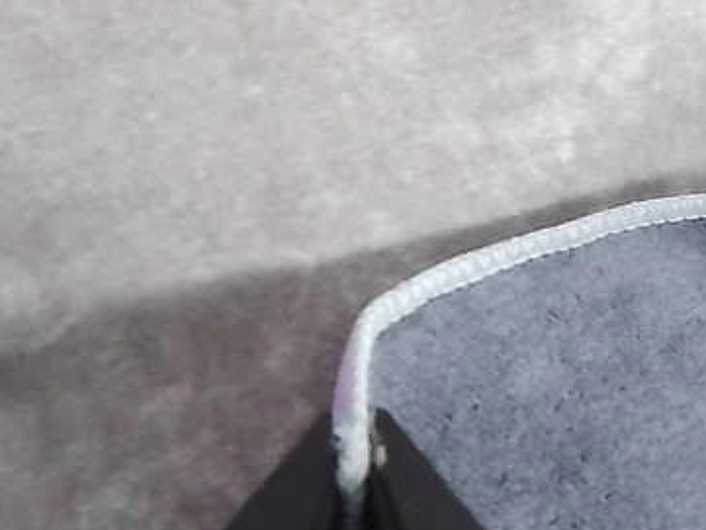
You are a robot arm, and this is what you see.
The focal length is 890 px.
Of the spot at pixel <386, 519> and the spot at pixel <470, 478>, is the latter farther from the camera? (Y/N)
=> Y.
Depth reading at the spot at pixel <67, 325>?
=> About 5.5in.
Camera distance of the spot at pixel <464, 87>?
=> Around 7.4in.
